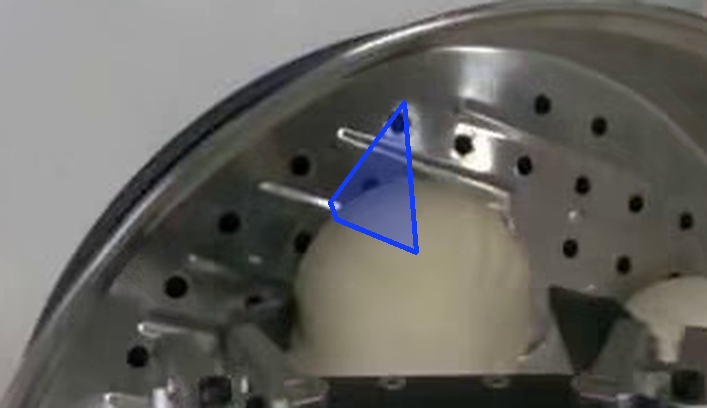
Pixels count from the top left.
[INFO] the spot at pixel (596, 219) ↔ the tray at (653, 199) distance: 1.0 in
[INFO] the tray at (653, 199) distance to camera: 10.5 in
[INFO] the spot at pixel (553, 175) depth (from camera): 10.0 in
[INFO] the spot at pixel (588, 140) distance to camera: 10.1 in
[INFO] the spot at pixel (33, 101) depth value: 13.6 in
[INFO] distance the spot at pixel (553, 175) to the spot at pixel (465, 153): 1.4 in
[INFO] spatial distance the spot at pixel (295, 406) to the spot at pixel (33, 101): 10.1 in
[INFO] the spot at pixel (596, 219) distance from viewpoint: 10.3 in
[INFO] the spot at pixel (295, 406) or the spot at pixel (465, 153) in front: the spot at pixel (295, 406)
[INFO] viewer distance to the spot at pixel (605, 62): 9.6 in
